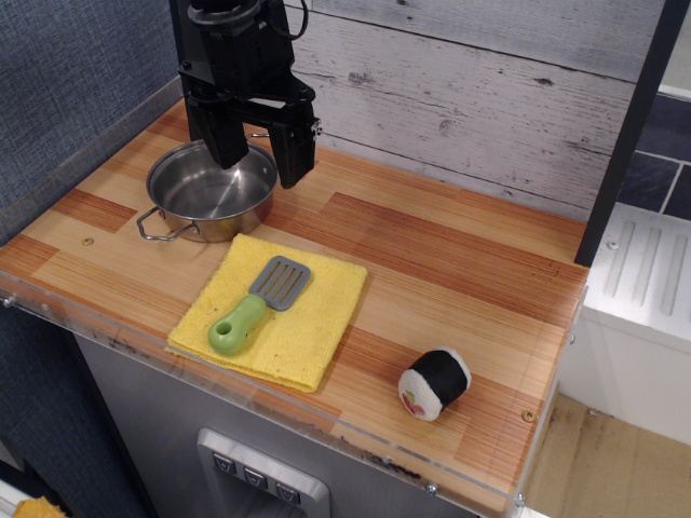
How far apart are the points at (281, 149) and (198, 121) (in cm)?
6.7
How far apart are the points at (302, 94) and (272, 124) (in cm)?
2.8
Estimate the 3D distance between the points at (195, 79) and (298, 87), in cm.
7.1
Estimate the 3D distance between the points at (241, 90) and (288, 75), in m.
0.030
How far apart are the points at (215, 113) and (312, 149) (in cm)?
6.7
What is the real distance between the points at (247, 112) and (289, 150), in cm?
3.9
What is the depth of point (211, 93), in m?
0.413
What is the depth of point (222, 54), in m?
0.368
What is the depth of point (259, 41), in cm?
37.1
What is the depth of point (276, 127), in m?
0.378
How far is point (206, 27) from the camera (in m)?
0.348
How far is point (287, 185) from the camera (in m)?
0.410
